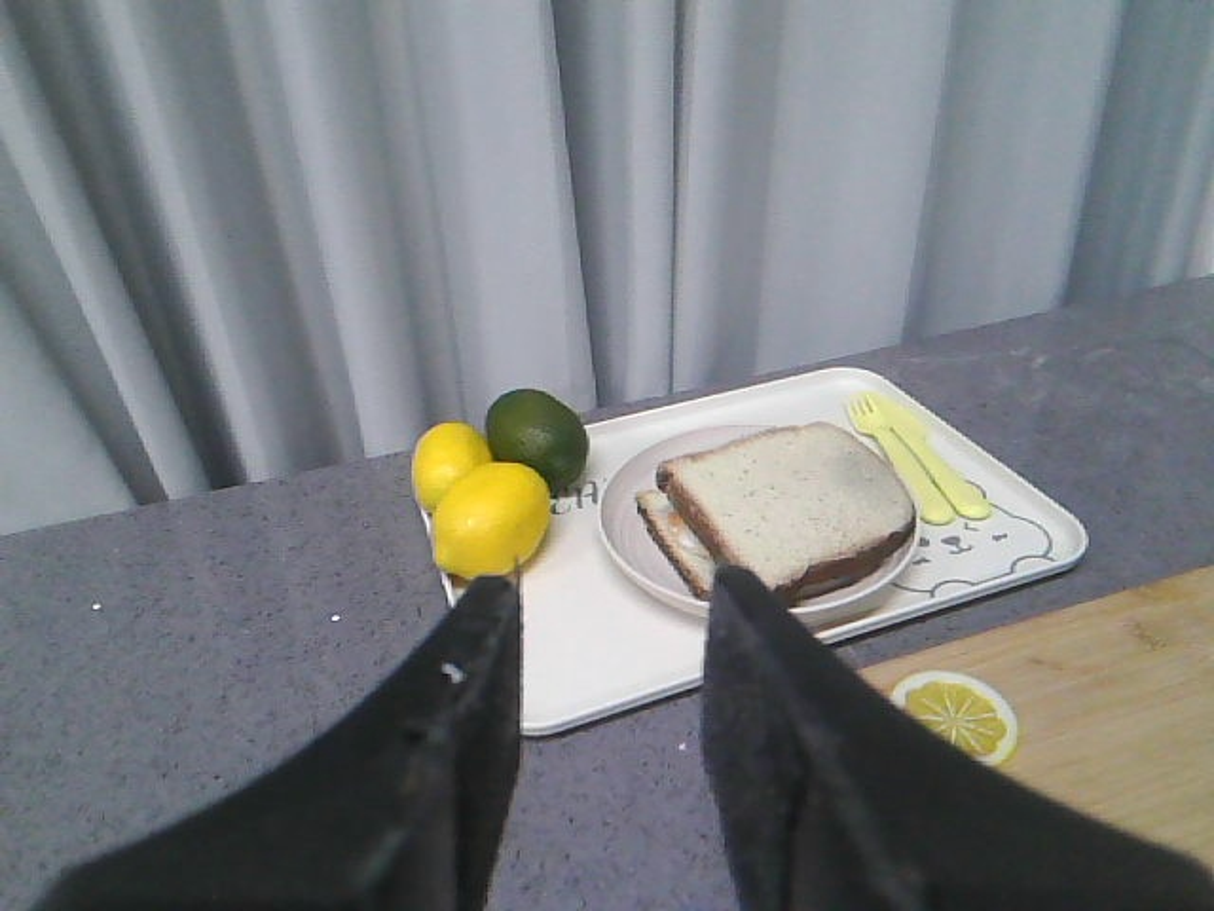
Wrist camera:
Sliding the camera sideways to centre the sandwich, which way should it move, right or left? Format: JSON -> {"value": "right"}
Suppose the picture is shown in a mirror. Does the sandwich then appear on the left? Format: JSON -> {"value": "yes"}
